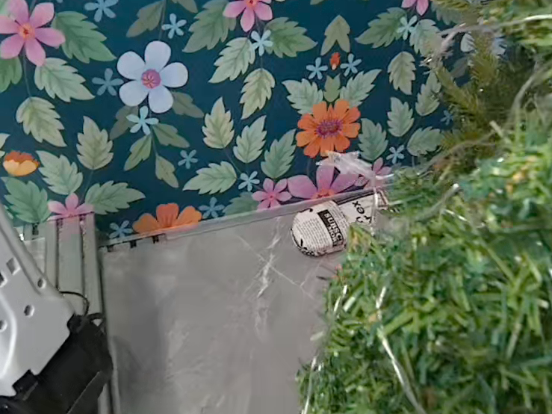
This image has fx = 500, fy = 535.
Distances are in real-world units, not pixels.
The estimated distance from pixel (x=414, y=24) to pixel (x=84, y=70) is 444 mm.
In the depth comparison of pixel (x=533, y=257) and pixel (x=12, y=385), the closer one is pixel (x=533, y=257).
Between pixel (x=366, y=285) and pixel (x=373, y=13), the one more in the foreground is pixel (x=366, y=285).
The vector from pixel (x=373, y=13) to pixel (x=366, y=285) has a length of 547 mm.
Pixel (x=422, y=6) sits 682 mm from the camera.
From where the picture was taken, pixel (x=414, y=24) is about 693 mm away.
